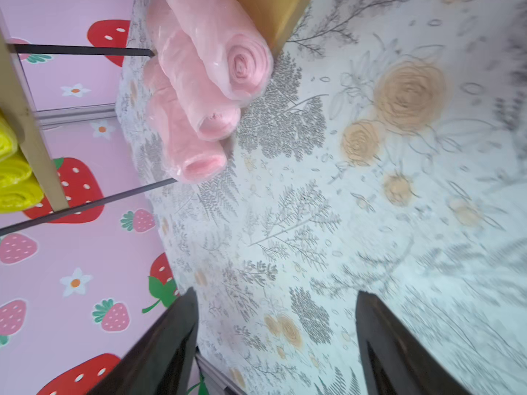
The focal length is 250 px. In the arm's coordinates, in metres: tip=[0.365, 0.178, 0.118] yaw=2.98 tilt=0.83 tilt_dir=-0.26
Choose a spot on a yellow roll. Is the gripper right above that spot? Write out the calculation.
Yellow roll: pixel (16, 197)
Going straight down, the gripper lands at: (401, 205)
Error right in the image ≈ -0.238 m
Error up in the image ≈ -0.019 m (measured parallel to the ground, though from here the point appears above the landing spot)
Image right, in the arm's axes = (cos(yaw), sin(yaw)) = (cos(2.98), sin(2.98)) = (-0.987, 0.161)
Image up, in the arm's axes = (-sin(yaw), cos(yaw)) = (-0.161, -0.987)
Move = error right × image right + error up × image up = -0.238 × (-0.987, 0.161) + (-0.019) × (-0.161, -0.987) = (0.238, -0.020) m
Goal = tip + move = (0.365, 0.178) + (0.238, -0.020) = (0.603, 0.158) m
Length of the move = √(0.238² + (-0.020)²) = 0.239 m
Lined up (within 0.02 m)? 0.239 ≥ 0.02, so no
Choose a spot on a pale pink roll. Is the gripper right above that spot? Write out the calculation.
Pale pink roll: pixel (211, 110)
Going straight down, the gripper lands at: (401, 205)
Error right in the image ≈ -0.155 m
Error up in the image ≈ 0.046 m
Image right, in the arm's axes = (cos(yaw), sin(yaw)) = (cos(2.98), sin(2.98)) = (-0.987, 0.161)
Image up, in the arm's axes = (-sin(yaw), cos(yaw)) = (-0.161, -0.987)
Move = error right × image right + error up × image up = -0.155 × (-0.987, 0.161) + 0.046 × (-0.161, -0.987) = (0.146, -0.070) m
Goal = tip + move = (0.365, 0.178) + (0.146, -0.070) = (0.511, 0.108) m
Length of the move = √(0.146² + (-0.070)²) = 0.162 m
Lined up (within 0.02 m)? 0.162 ≥ 0.02, so no
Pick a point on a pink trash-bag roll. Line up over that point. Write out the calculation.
Pink trash-bag roll: pixel (214, 19)
Going straight down, the gripper lands at: (401, 205)
Error right in the image ≈ -0.131 m
Error up in the image ≈ 0.110 m
Image right, in the arm's axes = (cos(yaw), sin(yaw)) = (cos(2.98), sin(2.98)) = (-0.987, 0.161)
Image up, in the arm's axes = (-sin(yaw), cos(yaw)) = (-0.161, -0.987)
Move = error right × image right + error up × image up = -0.131 × (-0.987, 0.161) + 0.110 × (-0.161, -0.987) = (0.112, -0.130) m
Goal = tip + move = (0.365, 0.178) + (0.112, -0.130) = (0.477, 0.048) m
Length of the move = √(0.112² + (-0.130)²) = 0.172 m
Lined up to begin with (within 0.02 m)? 0.172 ≥ 0.02, so no
